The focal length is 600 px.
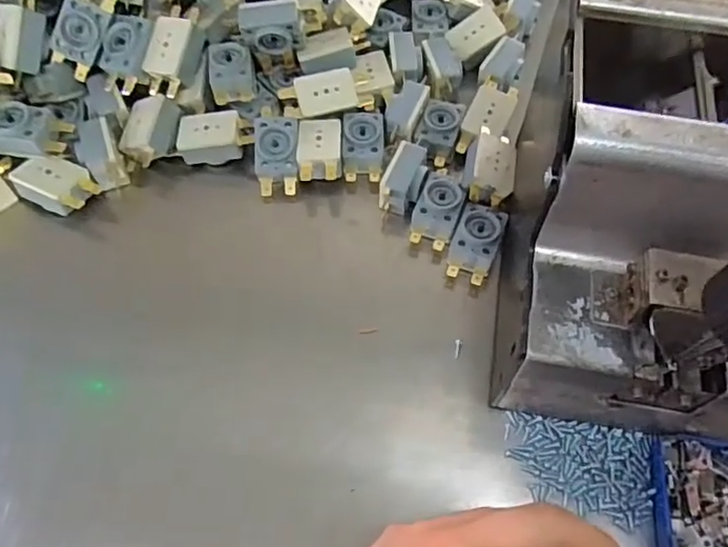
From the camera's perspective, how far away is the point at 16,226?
39.0 centimetres

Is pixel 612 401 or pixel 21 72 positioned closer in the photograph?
pixel 612 401

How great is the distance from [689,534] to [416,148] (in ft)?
0.819

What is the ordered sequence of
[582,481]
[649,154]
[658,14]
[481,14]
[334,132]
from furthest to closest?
[481,14]
[334,132]
[582,481]
[658,14]
[649,154]

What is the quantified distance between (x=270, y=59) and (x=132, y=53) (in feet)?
0.280

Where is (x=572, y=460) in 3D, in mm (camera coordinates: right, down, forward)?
(105, 94, 296)

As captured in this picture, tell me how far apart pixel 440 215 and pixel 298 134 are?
0.342ft

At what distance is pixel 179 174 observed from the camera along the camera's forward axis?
405 mm

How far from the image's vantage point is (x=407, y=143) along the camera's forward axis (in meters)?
0.371

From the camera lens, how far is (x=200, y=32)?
391mm

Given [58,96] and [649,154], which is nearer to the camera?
[649,154]

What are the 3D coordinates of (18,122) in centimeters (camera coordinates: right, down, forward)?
(-20.4, -9.0, 36.7)

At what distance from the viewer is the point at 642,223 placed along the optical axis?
25.0cm

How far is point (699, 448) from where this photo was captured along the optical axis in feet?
0.941

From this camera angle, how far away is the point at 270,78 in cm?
40.6

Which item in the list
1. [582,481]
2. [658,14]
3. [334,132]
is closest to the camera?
[658,14]

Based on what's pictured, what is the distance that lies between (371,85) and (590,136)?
212mm

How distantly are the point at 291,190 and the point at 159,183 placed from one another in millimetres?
92

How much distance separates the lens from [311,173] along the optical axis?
1.214ft

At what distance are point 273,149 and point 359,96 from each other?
0.230 feet

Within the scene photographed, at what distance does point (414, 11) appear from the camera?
440 mm

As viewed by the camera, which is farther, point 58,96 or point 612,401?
point 58,96

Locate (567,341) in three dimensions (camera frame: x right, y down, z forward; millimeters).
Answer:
(85, 28, 245)
